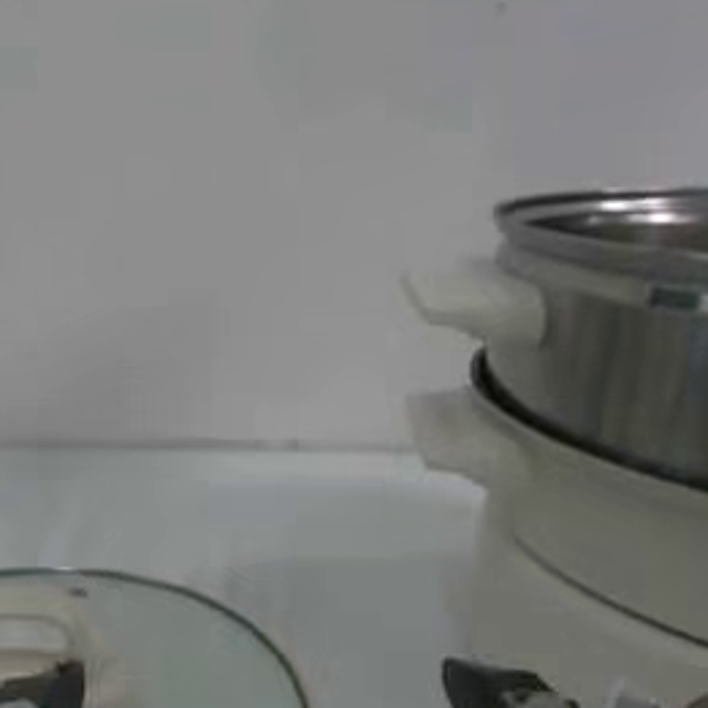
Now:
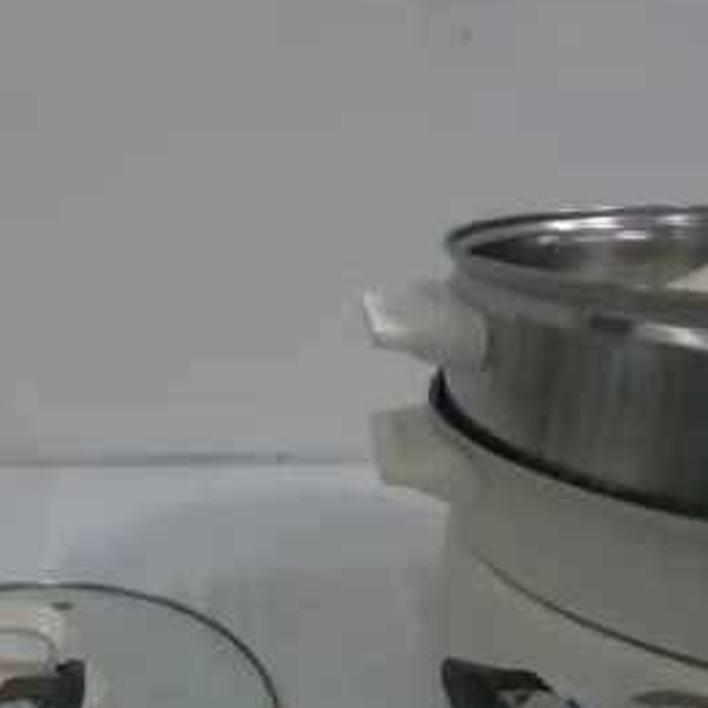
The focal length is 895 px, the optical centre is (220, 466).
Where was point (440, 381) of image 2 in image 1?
[482, 363]
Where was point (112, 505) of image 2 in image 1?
[124, 489]
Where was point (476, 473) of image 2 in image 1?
[527, 458]
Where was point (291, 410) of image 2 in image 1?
[309, 395]
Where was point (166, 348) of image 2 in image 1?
[182, 328]
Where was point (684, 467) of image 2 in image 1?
out of view
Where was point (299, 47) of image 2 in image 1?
[328, 16]
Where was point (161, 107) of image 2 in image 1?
[183, 76]
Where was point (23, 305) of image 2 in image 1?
[34, 280]
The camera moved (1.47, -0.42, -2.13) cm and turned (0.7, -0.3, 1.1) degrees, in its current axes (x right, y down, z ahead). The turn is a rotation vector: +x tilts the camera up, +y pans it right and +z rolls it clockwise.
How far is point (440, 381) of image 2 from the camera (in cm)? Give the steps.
Same point in image 1: (482, 363)
Lens distortion: small
Corrected for the turn = (482, 363) rotated by (-0.7, 0.3, -1.1) degrees = (485, 369)
Shift in x = 485 − 440 = 45 px
Pixels from centre = 485 − 220 = 265 px
Depth = (focal length × move right − pixels from centre × move ahead) ÷ shift = (895 × 1.47 − 265 × (-2.13)) ÷ 45 = (1315.65 − (-564.45)) ÷ 45 = 1880.1 ÷ 45 = 41.8 cm
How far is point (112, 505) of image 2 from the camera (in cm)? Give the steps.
Same point in image 1: (124, 489)
Lens distortion: small
Corrected for the turn = (124, 489) rotated by (-0.7, 0.3, -1.1) degrees = (129, 502)
Shift in x = 129 − 112 = 17 px
Pixels from centre = 129 − 220 = -91 px
Depth = (focal length × move right − pixels from centre × move ahead) ÷ shift = (895 × 1.47 − (-91) × (-2.13)) ÷ 17 = (1315.65 − 193.83) ÷ 17 = 1121.82 ÷ 17 = 66.0 cm
